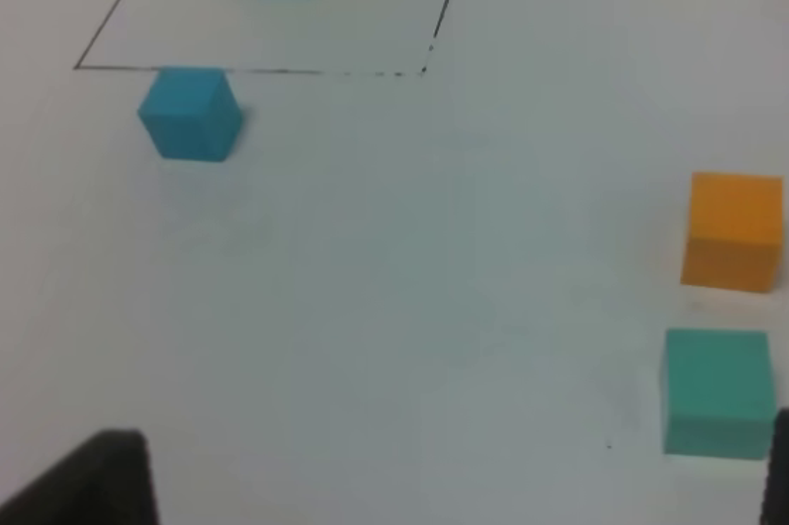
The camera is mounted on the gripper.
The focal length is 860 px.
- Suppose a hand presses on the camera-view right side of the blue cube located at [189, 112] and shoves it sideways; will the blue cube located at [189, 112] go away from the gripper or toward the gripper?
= away from the gripper
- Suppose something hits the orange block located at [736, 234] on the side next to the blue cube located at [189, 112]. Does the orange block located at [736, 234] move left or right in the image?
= right
